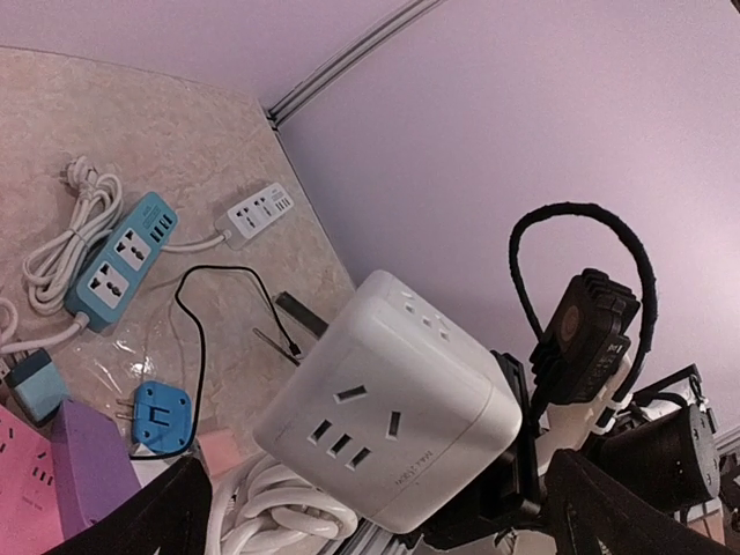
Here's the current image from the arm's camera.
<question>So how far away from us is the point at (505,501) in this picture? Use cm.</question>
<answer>15.1 centimetres</answer>
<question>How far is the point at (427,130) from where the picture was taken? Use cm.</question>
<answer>72.1 centimetres</answer>
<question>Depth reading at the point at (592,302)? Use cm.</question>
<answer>13.8 centimetres</answer>
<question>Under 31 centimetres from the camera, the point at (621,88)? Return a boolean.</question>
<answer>false</answer>
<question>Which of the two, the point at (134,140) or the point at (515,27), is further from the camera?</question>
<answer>the point at (515,27)</answer>
